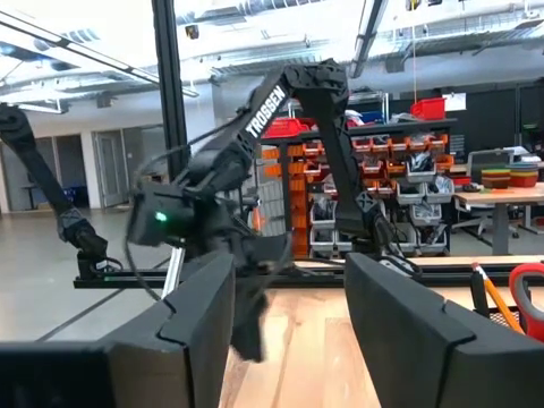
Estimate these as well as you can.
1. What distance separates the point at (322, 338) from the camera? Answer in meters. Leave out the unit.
0.525
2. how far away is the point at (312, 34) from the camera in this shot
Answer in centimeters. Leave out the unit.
474.0
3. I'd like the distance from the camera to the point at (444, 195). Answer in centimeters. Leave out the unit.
213.1
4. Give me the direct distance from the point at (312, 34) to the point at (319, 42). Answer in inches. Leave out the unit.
10.5
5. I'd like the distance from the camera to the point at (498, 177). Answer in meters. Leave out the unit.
2.427
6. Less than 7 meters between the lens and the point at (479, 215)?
yes
